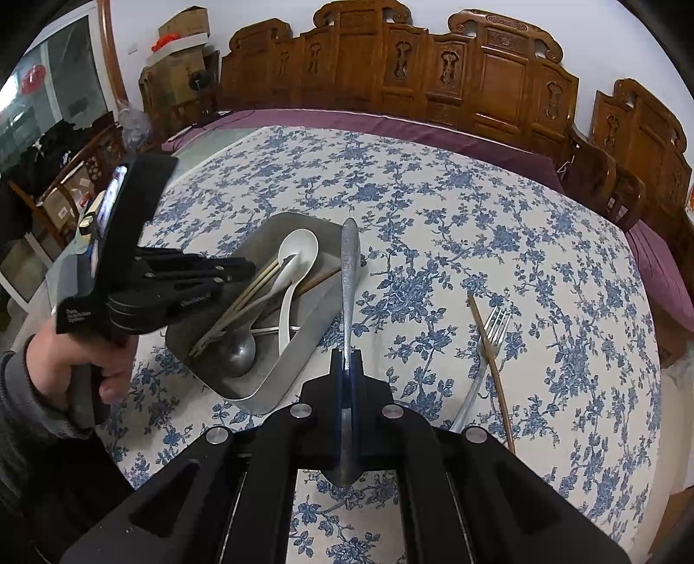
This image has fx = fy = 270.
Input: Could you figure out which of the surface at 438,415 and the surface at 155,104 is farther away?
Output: The surface at 155,104.
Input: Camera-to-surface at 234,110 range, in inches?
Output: Roughly 56.0 inches.
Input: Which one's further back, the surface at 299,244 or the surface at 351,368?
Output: The surface at 299,244.
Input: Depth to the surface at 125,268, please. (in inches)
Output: Roughly 4.5 inches.
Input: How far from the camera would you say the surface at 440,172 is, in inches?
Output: Roughly 18.5 inches.
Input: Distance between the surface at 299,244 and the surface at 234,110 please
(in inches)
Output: Roughly 70.2 inches.
